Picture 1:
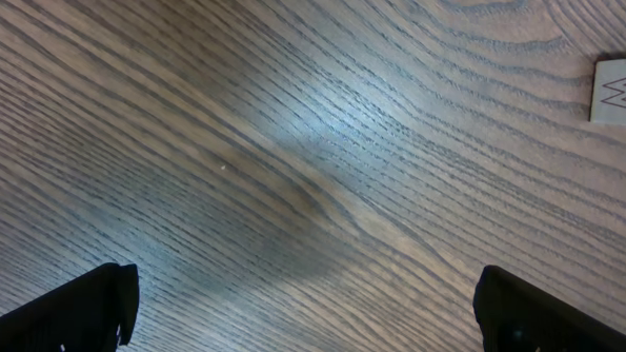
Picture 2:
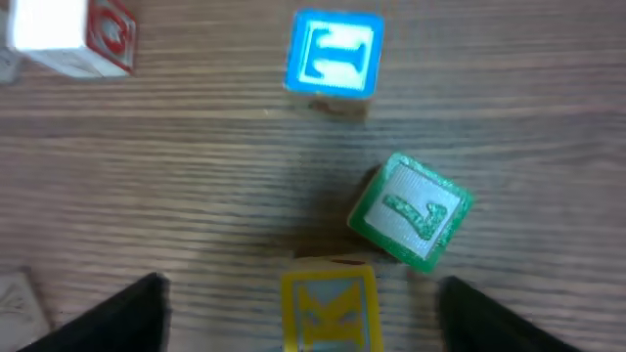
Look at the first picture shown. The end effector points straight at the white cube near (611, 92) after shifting 155mm right and 31mm up.
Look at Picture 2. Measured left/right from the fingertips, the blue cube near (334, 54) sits 8mm right.
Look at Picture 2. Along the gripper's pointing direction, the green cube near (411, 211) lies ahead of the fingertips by 13mm.
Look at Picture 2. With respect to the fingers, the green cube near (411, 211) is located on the right.
